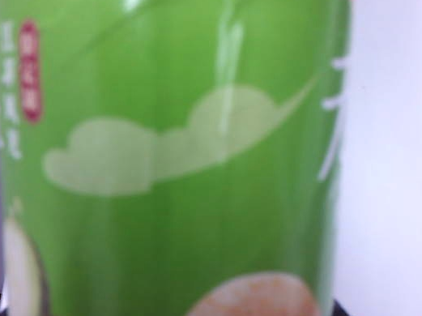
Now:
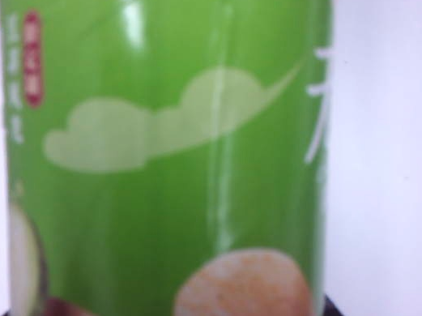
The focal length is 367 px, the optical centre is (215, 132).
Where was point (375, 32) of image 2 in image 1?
[387, 79]
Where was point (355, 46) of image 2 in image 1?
[370, 92]
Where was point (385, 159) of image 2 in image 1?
[410, 196]
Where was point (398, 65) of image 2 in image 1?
[413, 107]
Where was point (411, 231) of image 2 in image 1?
out of view
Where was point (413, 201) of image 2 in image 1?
out of view
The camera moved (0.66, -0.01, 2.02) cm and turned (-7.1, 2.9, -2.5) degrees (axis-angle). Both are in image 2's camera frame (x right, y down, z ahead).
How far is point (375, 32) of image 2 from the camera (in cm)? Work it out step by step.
Match in image 1: (387, 79)
Lens distortion: small
With the camera's turn undone = (387, 79) rotated by (7.1, -2.9, 2.5) degrees = (372, 41)
Parallax in y = 41 − 32 = 9 px, too small to triangulate
Depth by eye ≈ 24.7 cm
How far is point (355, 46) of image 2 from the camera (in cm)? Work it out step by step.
Match in image 1: (370, 92)
Lens distortion: small
With the camera's turn undone = (370, 92) rotated by (7.1, -2.9, 2.5) degrees = (354, 53)
Parallax in y = 53 − 46 = 7 px, too small to triangulate
Depth by eye ≈ 24.9 cm
